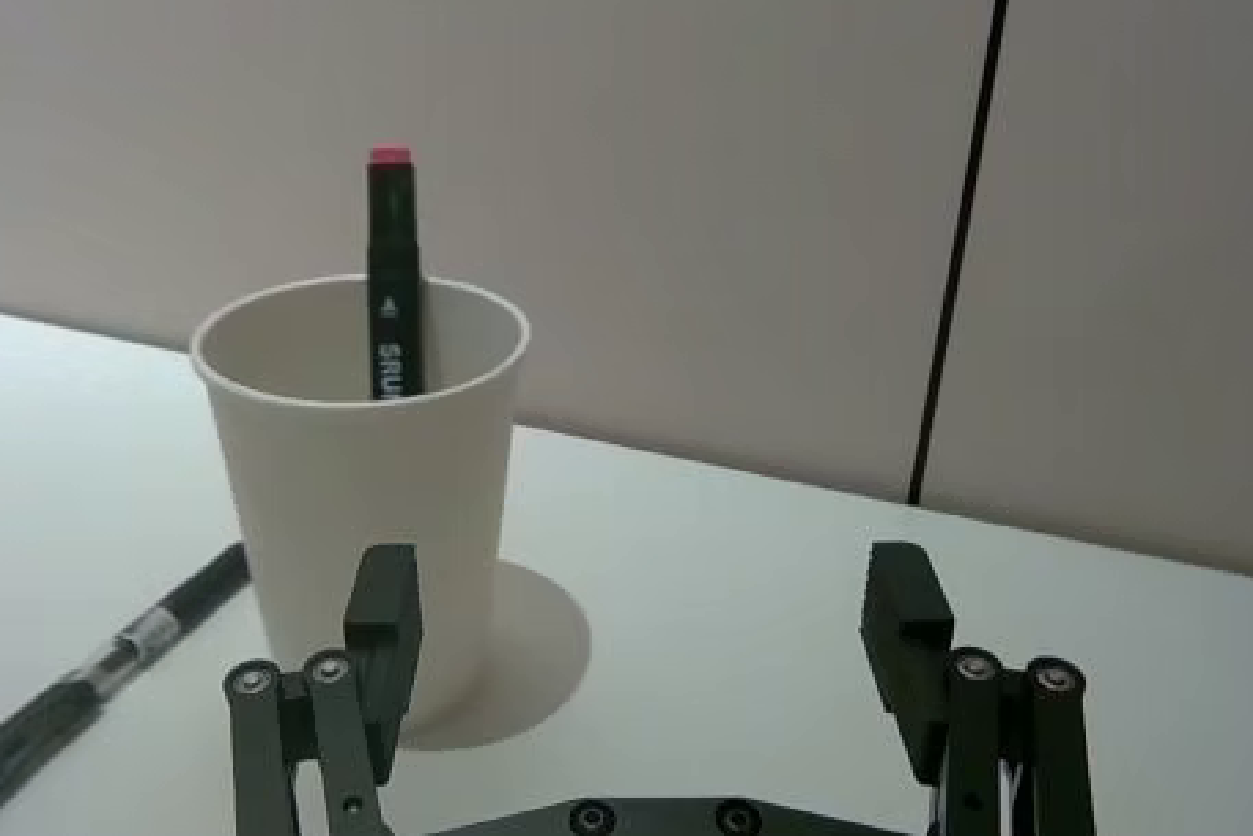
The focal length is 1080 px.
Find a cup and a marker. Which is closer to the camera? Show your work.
Cup: pixel (341, 472), depth ≈ 25.6 cm
Marker: pixel (396, 280), depth ≈ 30.7 cm
Compare the depths: 25.6 < 30.7
Closer: cup
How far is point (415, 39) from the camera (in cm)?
43.1
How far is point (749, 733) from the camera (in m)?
0.31
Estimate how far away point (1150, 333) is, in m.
0.37
